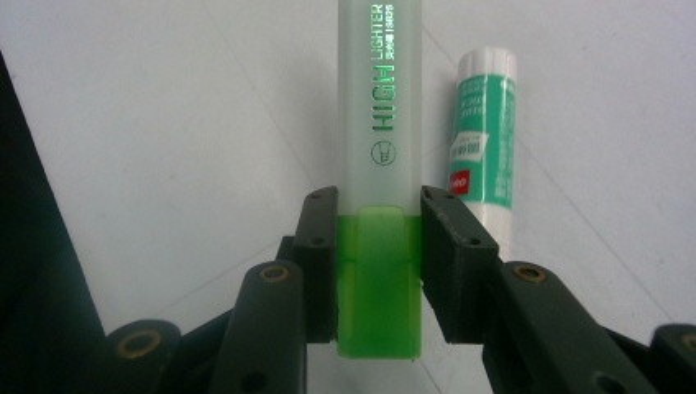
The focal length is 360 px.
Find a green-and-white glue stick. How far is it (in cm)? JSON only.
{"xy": [481, 148], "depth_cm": 13.9}
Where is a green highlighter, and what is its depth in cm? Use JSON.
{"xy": [378, 23], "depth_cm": 8.6}
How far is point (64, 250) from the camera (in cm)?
16.2
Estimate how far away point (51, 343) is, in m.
0.151
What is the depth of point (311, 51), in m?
0.186
